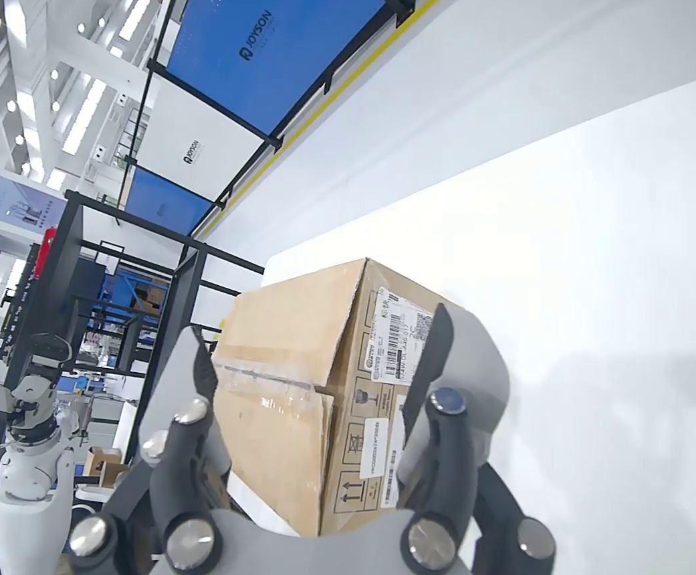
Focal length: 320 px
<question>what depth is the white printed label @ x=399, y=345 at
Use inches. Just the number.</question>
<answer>11.9</answer>
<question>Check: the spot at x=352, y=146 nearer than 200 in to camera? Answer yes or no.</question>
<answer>yes</answer>
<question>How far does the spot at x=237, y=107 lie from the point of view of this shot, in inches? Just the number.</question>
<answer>91.4</answer>
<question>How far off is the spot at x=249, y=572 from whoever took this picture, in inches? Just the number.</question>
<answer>2.0</answer>
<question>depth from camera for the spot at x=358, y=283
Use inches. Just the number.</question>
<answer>11.1</answer>
